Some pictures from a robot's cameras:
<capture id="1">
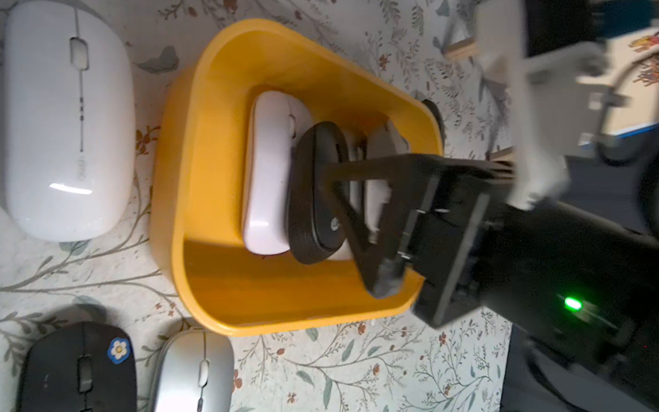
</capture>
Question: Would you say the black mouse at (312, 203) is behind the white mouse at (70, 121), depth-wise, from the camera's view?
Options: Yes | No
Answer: Yes

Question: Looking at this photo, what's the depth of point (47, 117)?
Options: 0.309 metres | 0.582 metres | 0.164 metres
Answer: 0.164 metres

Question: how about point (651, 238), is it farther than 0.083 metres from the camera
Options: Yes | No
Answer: Yes

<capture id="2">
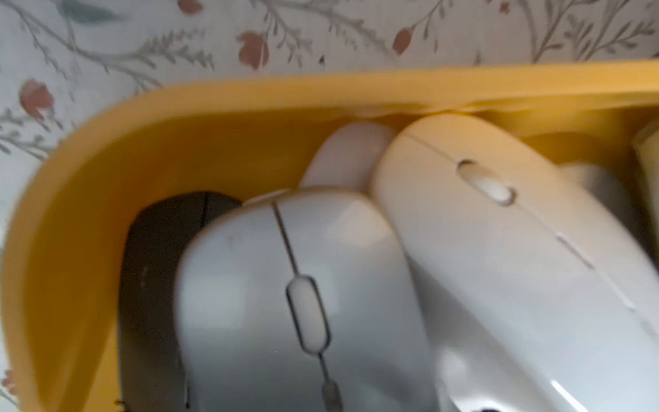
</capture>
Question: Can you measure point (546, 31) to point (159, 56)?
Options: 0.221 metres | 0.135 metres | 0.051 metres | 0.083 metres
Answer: 0.135 metres

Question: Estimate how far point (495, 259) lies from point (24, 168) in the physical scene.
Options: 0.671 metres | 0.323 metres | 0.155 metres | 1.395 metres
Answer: 0.155 metres

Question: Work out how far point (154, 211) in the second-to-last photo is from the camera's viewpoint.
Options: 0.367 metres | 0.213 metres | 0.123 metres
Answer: 0.213 metres

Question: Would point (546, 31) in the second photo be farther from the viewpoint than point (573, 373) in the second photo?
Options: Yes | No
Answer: Yes

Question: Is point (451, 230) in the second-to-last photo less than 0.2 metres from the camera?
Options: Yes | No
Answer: Yes

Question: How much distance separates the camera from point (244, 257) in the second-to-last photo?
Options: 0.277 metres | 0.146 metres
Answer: 0.277 metres

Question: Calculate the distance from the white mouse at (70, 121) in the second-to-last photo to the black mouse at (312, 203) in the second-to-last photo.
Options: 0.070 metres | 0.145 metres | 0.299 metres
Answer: 0.145 metres

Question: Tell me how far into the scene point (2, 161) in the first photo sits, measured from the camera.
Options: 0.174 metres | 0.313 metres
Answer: 0.174 metres

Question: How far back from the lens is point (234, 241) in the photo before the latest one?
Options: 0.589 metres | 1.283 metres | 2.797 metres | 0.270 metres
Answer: 0.270 metres

